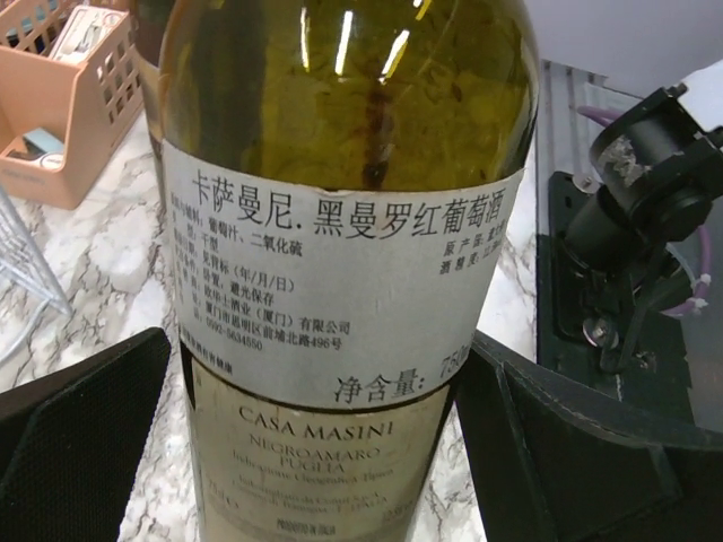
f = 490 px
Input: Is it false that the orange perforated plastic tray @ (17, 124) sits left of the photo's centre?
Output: no
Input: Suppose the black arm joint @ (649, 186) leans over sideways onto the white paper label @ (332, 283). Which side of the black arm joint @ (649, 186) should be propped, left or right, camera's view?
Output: left
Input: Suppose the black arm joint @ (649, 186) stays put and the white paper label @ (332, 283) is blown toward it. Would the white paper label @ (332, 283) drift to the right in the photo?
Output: yes
